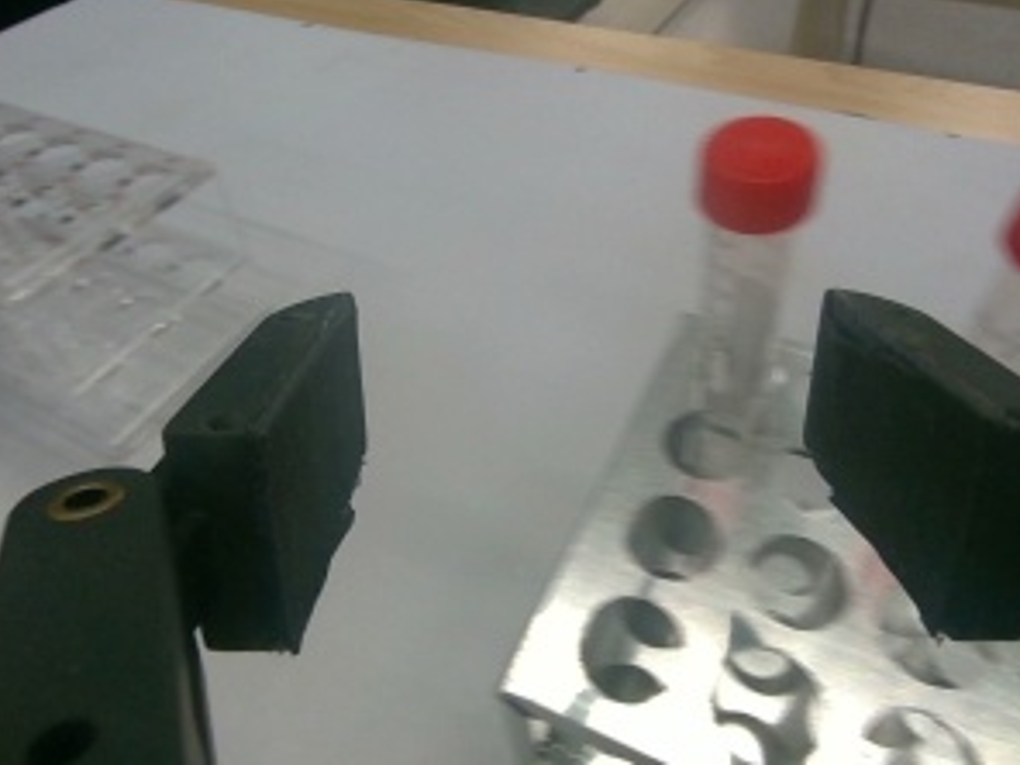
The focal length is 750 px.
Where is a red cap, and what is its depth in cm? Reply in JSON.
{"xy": [759, 153], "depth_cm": 12.6}
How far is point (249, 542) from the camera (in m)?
0.072
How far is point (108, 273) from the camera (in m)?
0.276
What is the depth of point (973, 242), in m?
0.312
